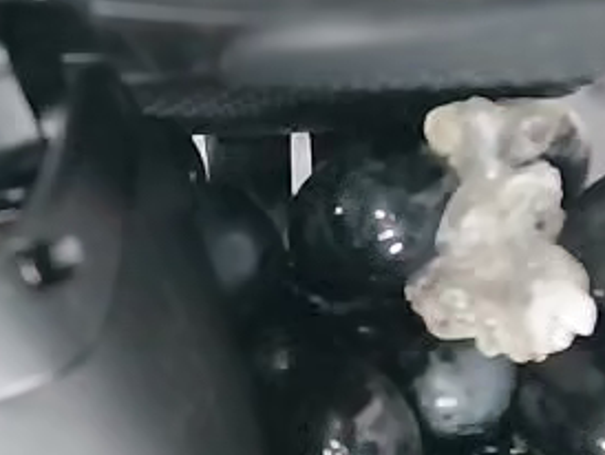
the spot at column 206, row 438 depth value:
6.6 cm
depth of the spot at column 511, row 321:
7.0 cm
the spot at column 120, row 274 depth from viewpoint:
5.6 cm
distance the spot at column 385, row 383 to the spot at column 206, row 438:
2.1 cm
